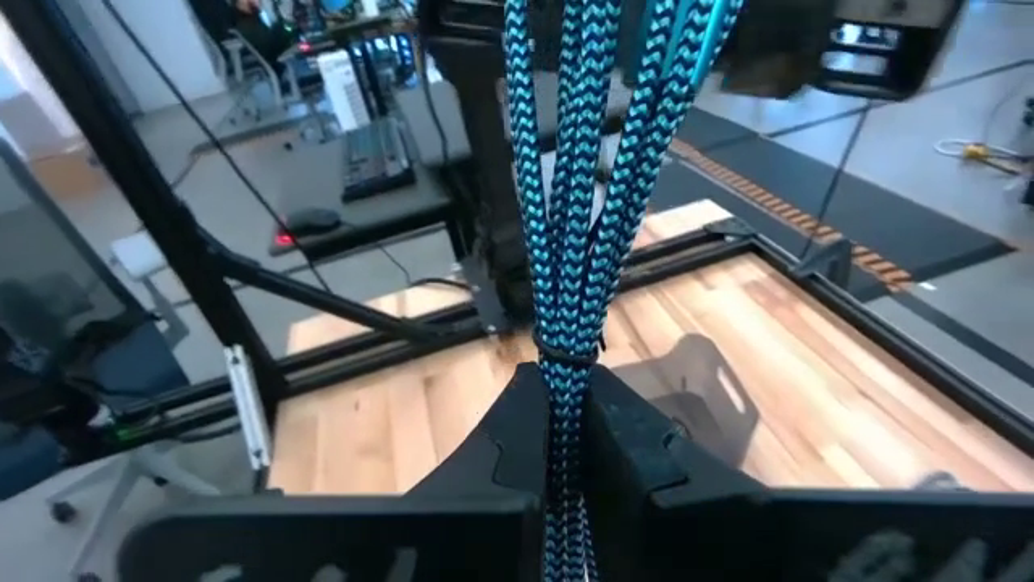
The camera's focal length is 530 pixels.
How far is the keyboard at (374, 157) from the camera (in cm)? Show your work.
Physical span ~ 13.7 cm
Endpoints: (345, 166), (404, 149)
Span in pixels = sqrt((404 - 345)**2 + (166 - 149)**2) = 61 px
Distance = focal length * physical span / span in pixels = 530 * 13.7 / 61 = 119.0 cm
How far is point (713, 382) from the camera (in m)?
0.588
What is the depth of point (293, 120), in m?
4.694
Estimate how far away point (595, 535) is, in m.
0.087
